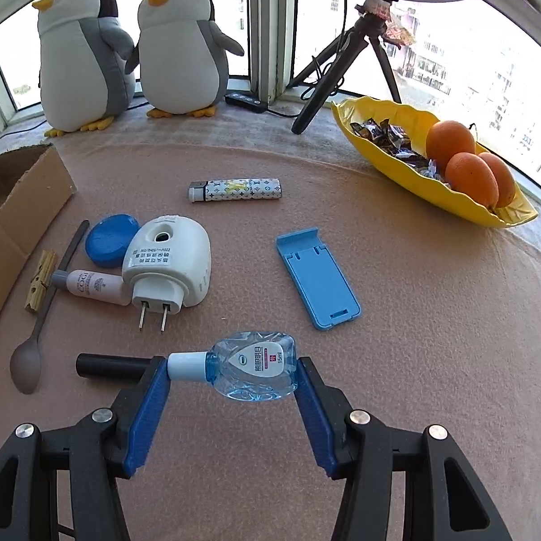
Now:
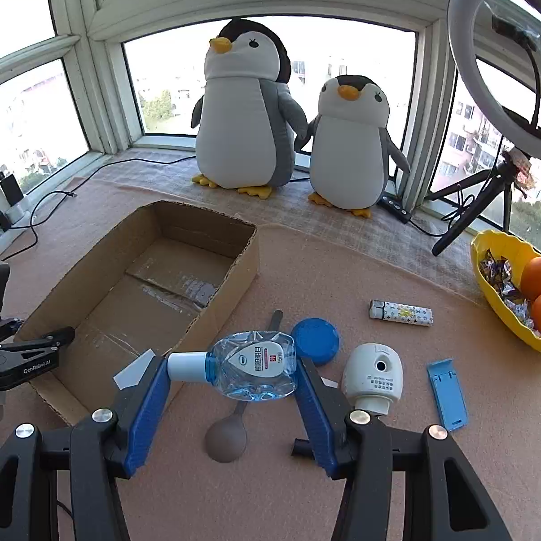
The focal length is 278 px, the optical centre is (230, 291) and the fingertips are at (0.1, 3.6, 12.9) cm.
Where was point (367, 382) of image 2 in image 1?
[132, 258]
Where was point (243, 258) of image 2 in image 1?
[31, 174]
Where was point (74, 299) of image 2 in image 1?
out of view
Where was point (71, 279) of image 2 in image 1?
out of view
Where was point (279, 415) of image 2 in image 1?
[72, 330]
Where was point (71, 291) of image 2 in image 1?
out of view
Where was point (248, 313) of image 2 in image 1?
[58, 232]
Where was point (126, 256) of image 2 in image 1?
out of view
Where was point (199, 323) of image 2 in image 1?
out of view
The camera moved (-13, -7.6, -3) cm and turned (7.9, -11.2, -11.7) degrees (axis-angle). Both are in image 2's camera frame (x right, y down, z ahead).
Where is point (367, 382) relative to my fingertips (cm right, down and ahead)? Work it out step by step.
In image 1: (132, 258)
Lens distortion: too large to triangulate
Estimated depth ≈ 18.9 cm
Right of the camera ≈ 10.6 cm
Down from the camera ≈ 7.1 cm
Offset = (right, down, depth) − fingertips = (10.6, 7.1, 18.9) − (0.1, 3.6, 12.9) = (10.5, 3.5, 6.0) cm
Between the fingers? no
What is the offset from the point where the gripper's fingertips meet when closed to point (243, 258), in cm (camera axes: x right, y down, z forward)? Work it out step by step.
In image 1: (31, 174)
Lens distortion: too large to triangulate
Estimated depth ≈ 26.7 cm
Right of the camera = (x − centre x) × depth ÷ focal length = (243 − 230) × 26.7 ÷ 278 = 1.2 cm
Down from the camera = (y − centre y) × depth ÷ focal length = (258 − 291) × 26.7 ÷ 278 = -3.2 cm
Offset = (right, down, depth) − fingertips = (1.2, -3.2, 26.7) − (0.1, 3.6, 12.9) = (1.1, -6.8, 13.8) cm
Between the fingers? no
